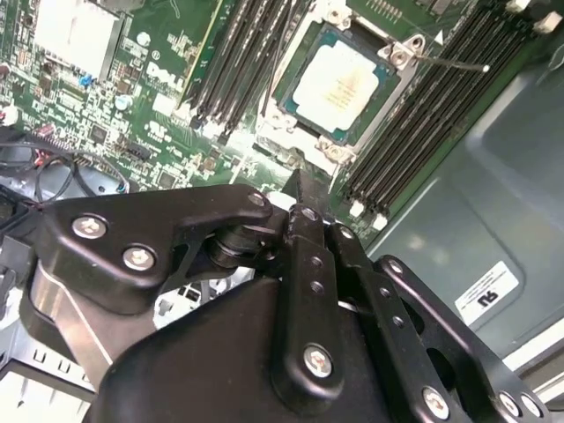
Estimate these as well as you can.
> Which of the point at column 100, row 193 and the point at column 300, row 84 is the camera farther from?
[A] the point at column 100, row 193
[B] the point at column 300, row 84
A
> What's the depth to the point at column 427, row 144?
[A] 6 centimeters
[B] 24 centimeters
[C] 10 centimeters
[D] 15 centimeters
B
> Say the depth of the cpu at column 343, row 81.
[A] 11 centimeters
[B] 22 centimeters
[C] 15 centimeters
B
